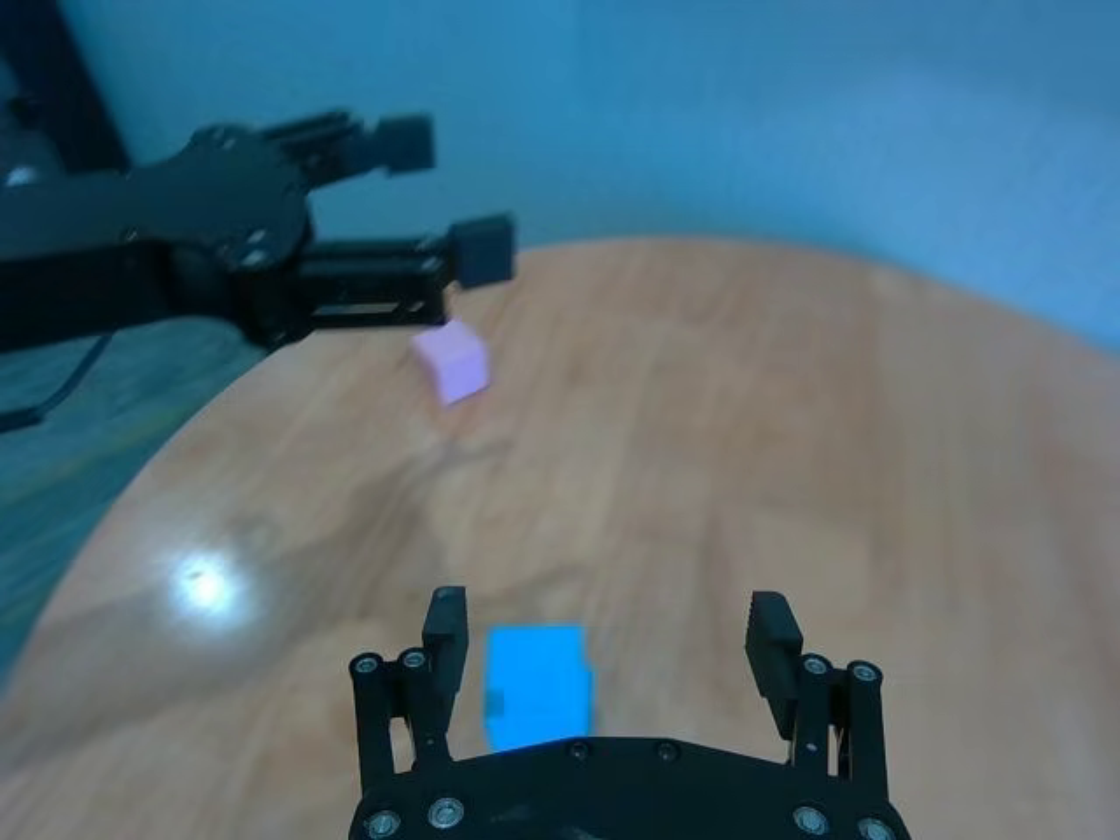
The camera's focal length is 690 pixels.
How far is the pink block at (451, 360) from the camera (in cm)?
36.9
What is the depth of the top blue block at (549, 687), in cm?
21.9
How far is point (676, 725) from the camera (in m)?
0.261
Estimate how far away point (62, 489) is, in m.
1.287
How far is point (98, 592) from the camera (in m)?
0.306
